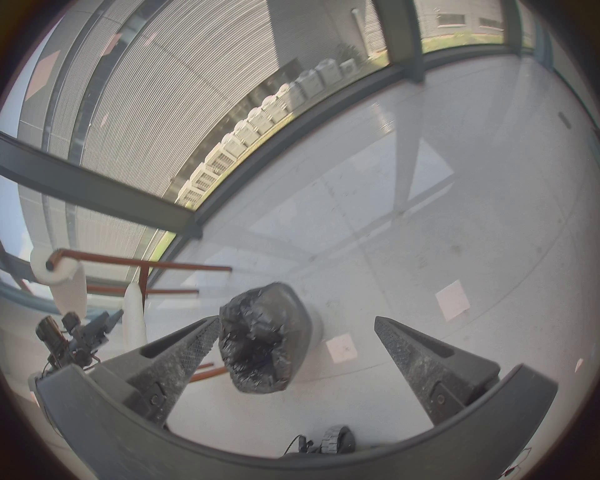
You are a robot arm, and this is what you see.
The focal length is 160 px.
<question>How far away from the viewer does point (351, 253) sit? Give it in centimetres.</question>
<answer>50.1 cm</answer>
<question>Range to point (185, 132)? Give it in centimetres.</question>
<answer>51.4 cm</answer>
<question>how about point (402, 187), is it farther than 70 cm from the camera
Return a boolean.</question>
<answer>False</answer>
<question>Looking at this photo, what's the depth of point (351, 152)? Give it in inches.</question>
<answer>22.6 in</answer>
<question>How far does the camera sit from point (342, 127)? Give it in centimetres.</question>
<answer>62.0 cm</answer>
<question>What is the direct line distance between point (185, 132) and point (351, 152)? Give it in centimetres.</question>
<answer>69.8 cm</answer>
